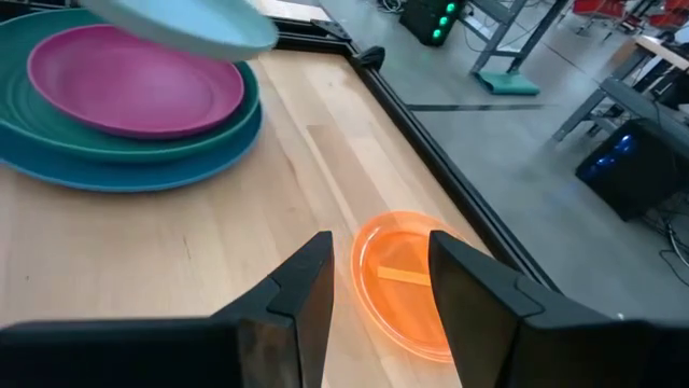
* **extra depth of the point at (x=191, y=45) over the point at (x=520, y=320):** 20.9 cm.
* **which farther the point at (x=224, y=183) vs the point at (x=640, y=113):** The point at (x=640, y=113).
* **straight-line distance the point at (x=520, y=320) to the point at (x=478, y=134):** 280.2 cm.
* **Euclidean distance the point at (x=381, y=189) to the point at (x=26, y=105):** 34.2 cm.
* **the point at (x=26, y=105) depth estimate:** 29.3 cm.
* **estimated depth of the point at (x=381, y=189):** 41.4 cm.
